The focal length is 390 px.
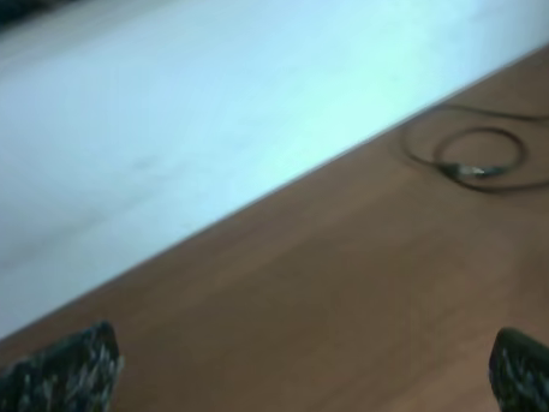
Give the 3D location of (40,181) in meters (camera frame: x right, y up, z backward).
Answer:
(-0.329, 0.034, -0.582)

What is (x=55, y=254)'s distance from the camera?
0.655 metres

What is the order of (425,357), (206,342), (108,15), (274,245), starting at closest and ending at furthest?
1. (425,357)
2. (108,15)
3. (206,342)
4. (274,245)

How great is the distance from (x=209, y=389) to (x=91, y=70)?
0.440 metres

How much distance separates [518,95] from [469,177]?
0.235 m

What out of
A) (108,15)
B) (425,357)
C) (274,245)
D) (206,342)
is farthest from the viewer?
(274,245)

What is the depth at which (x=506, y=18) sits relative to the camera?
697mm

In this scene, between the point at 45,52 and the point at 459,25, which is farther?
the point at 459,25

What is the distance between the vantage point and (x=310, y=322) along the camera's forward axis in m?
0.529

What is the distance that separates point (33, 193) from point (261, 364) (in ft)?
1.322

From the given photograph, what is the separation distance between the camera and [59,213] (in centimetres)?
61.9

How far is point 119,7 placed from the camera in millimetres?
498

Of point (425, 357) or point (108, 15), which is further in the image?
point (108, 15)

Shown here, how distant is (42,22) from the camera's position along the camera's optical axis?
496 millimetres

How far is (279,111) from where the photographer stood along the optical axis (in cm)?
64.6

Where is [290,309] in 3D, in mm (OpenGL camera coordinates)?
(23, -146, -554)

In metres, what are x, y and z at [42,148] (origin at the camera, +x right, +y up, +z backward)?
(-0.312, 0.078, -0.558)

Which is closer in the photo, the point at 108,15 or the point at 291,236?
the point at 108,15

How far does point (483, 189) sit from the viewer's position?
0.578m

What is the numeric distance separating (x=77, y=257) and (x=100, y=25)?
36.9cm

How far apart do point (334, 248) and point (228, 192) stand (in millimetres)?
221

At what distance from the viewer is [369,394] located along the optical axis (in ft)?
1.439

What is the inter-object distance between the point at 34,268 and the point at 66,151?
8.50 inches
